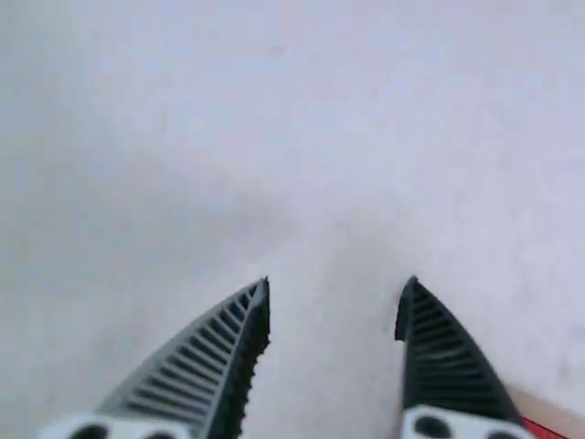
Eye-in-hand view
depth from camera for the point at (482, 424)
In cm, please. 8
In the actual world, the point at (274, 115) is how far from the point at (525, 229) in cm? 12
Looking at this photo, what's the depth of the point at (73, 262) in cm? 16
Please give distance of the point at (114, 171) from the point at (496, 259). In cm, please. 17
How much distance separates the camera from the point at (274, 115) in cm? 18
